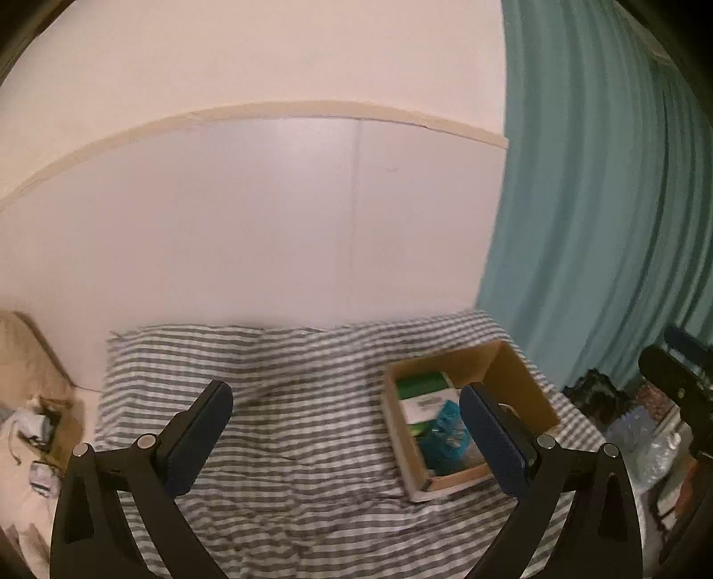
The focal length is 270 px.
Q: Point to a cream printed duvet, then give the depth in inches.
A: I can't spot any cream printed duvet.
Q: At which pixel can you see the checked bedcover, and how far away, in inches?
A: <290, 423>, 16.3 inches
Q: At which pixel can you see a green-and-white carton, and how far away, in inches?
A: <424, 397>, 14.1 inches
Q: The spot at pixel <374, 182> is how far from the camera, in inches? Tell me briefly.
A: It's 17.5 inches away.
